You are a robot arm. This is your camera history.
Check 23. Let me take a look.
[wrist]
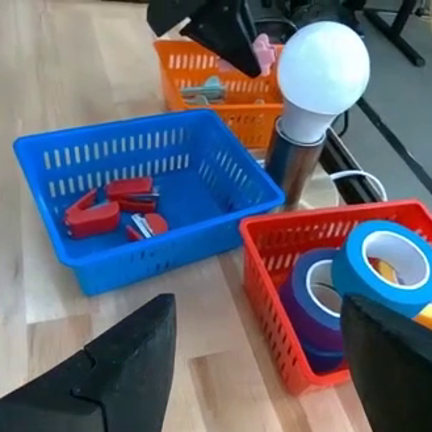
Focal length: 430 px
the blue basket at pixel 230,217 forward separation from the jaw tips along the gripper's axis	166 mm
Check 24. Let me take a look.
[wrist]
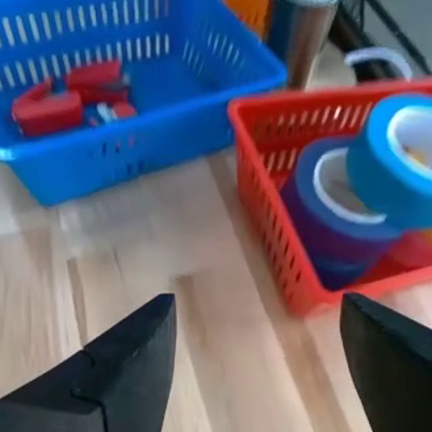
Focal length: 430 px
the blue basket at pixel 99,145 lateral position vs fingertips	left: 71 mm
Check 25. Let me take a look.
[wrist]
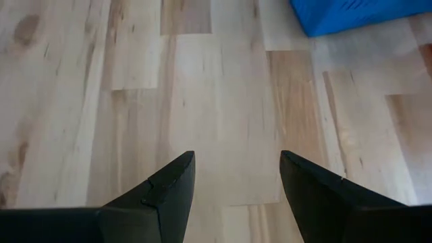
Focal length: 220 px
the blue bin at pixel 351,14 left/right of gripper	right
